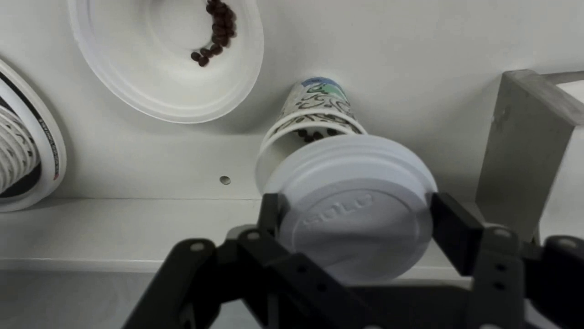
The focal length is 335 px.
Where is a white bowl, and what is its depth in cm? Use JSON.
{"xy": [169, 90], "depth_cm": 31.8}
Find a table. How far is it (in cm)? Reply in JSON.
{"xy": [410, 37], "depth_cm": 30.6}
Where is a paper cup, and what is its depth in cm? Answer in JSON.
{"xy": [314, 99], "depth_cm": 25.9}
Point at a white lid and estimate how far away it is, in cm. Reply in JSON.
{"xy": [355, 219], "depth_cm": 14.5}
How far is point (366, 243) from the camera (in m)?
0.151
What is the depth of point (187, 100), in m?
0.317
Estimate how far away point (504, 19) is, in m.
0.291
